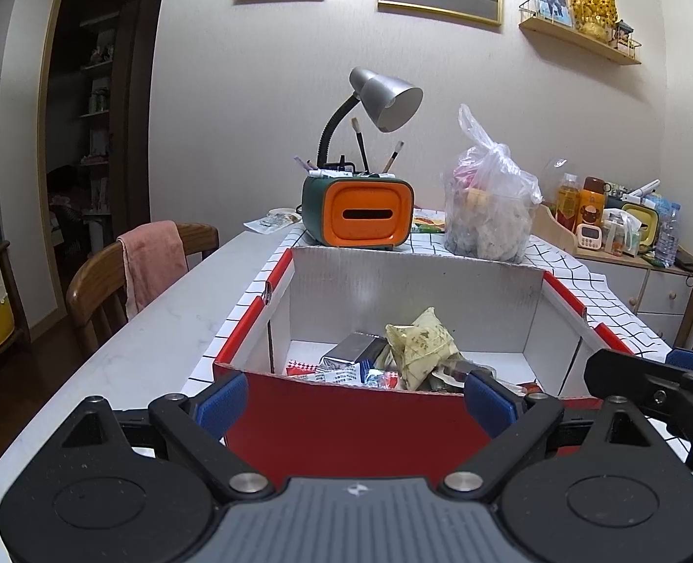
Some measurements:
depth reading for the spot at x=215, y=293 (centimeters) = 50
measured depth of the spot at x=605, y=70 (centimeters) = 86
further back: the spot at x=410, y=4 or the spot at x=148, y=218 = spot at x=148, y=218
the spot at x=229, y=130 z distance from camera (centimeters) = 103
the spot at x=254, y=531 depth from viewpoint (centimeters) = 5
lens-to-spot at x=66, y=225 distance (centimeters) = 256
